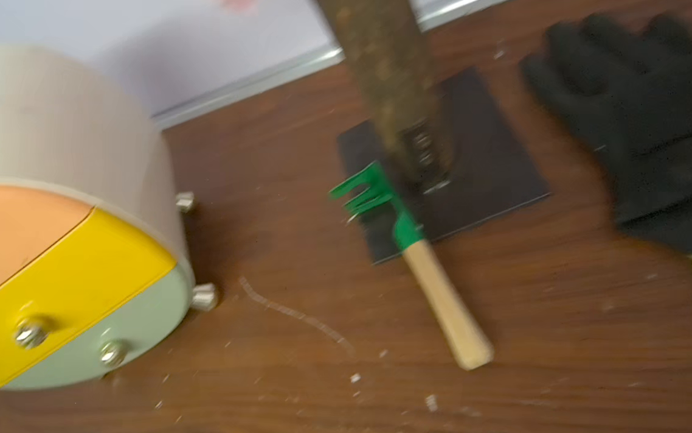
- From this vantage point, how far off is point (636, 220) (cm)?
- 30.1 centimetres.
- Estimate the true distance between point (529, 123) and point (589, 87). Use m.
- 0.044 metres.
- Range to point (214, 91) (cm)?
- 53.8 centimetres.
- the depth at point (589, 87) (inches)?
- 13.7 inches.
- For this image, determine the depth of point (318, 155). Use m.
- 0.436 metres.
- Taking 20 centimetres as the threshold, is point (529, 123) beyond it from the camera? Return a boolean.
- True
